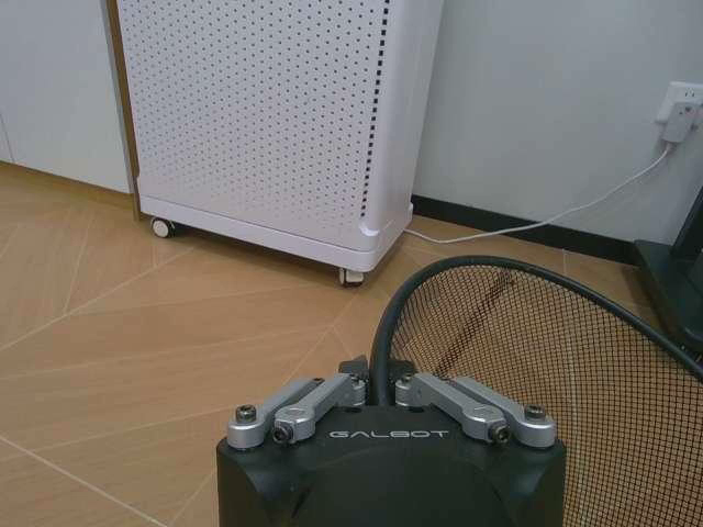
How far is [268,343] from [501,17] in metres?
0.92

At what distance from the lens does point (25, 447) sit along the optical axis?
0.49m

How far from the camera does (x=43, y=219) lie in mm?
1022

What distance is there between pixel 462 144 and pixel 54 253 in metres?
1.01

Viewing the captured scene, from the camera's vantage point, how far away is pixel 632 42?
3.075 feet

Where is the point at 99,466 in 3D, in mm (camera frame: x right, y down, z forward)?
(-288, 224, 482)

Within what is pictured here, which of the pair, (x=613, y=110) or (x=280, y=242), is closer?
(x=280, y=242)

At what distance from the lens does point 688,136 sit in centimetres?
96.5

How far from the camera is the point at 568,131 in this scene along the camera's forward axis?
1.05 meters

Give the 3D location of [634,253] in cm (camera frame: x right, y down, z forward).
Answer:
(66.3, -3.6, 100.9)

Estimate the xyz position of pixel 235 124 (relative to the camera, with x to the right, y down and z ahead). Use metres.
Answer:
(-0.217, -0.264, 0.788)

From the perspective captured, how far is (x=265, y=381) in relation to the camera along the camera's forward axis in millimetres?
627

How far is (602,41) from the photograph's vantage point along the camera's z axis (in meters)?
0.96

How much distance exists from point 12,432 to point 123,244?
1.707 ft

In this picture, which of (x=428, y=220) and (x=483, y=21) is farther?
(x=428, y=220)

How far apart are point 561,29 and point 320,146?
0.67 m

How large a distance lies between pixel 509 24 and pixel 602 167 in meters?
0.41

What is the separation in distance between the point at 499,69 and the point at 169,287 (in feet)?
3.01

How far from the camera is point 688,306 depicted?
768mm

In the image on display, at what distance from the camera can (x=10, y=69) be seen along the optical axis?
0.99m

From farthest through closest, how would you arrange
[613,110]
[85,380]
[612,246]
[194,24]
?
[612,246] → [613,110] → [194,24] → [85,380]

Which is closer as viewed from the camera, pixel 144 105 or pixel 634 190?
pixel 144 105

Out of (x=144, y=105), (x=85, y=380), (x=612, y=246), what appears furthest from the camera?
(x=612, y=246)
